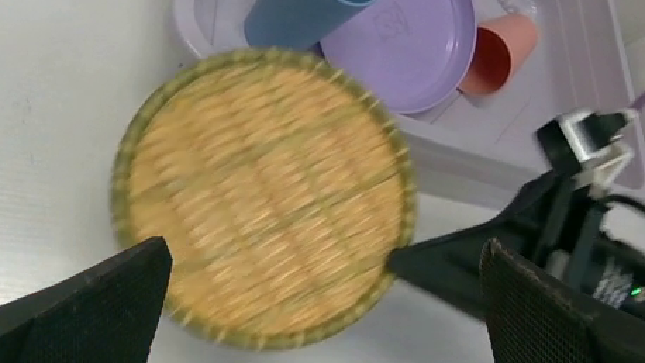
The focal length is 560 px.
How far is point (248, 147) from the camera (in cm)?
32.2
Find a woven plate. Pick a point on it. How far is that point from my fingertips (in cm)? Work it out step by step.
Where the fingertips would meet: pixel (321, 246), depth ≈ 14.9 cm
Woven plate: pixel (269, 169), depth ≈ 32.4 cm
Ahead = object depth − fingertip depth = 32.4 − 14.9 = 17.5 cm
Right of the fingertips ≈ -3.7 cm
Down from the fingertips ≈ -2.6 cm
Straight-line distance = √(ahead² + right² + down²) = √(17.5² + (-3.7)² + (-2.6)²) = 18.1 cm
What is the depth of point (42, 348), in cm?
8.7
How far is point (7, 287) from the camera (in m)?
0.37
